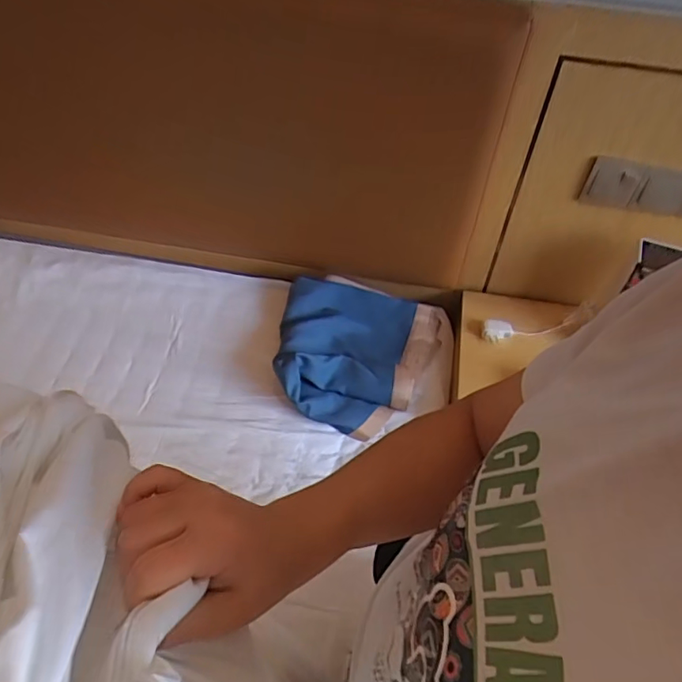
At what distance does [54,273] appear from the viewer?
3.860 feet

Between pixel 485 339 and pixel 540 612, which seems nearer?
pixel 540 612

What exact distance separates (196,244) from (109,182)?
0.20 metres

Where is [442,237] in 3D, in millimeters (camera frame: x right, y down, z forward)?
(207, -209, 1096)

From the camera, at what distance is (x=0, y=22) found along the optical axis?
76.6 centimetres

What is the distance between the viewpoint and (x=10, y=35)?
78.6 centimetres

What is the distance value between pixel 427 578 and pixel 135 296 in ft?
3.38

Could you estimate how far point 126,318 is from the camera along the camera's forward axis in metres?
1.15

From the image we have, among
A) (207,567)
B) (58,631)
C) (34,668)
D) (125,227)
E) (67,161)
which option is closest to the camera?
(34,668)

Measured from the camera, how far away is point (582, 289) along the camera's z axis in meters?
1.05

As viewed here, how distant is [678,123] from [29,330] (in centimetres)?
121.2

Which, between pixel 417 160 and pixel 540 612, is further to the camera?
pixel 417 160

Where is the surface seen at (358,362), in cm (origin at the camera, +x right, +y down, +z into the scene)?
(3.3, 4.0, 102.7)

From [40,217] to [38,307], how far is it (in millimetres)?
188

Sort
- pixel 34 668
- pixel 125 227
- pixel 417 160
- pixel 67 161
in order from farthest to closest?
1. pixel 125 227
2. pixel 67 161
3. pixel 417 160
4. pixel 34 668

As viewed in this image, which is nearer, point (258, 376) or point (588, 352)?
point (588, 352)

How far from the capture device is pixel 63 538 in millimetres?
263

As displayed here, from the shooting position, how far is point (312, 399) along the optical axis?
3.344ft

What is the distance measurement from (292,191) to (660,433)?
836 millimetres

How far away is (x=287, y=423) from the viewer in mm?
1023

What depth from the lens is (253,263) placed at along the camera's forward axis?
1.19 metres

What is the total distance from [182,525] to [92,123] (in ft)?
2.83

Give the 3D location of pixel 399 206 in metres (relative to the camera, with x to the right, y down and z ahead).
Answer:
(0.108, -0.247, 0.998)
